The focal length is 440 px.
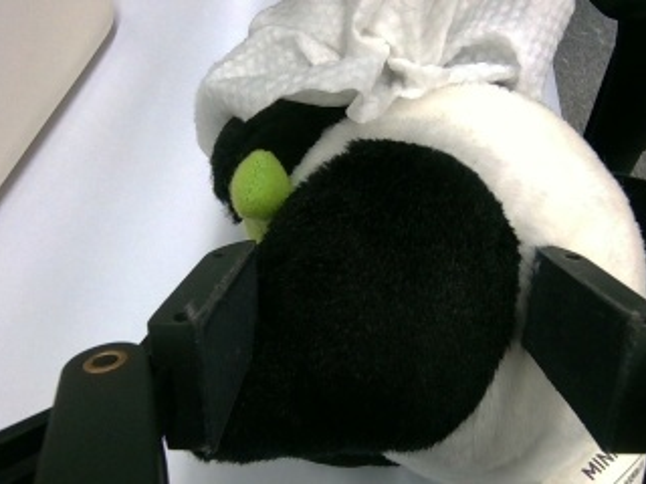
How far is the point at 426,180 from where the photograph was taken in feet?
0.29

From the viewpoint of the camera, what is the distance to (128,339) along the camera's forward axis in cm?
23.7

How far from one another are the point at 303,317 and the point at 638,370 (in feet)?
0.18

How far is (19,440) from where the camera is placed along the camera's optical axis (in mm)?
60

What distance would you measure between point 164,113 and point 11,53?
0.08 m

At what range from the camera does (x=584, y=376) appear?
0.07 m

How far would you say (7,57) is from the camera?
0.26 m

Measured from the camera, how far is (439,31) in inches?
5.41

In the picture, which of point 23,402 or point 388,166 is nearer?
point 388,166

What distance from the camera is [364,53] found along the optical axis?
0.12 m

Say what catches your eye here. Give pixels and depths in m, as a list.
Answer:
- plush panda (449, 251): 0.083 m

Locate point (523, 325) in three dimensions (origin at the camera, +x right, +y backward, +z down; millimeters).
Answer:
(43, -92, 18)

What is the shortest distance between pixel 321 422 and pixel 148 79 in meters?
0.29

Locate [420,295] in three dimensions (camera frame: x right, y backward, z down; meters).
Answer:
(0.019, -0.082, 0.010)

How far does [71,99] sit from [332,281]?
297mm

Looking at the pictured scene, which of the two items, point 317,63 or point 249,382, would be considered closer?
point 249,382

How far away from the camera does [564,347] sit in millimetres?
77
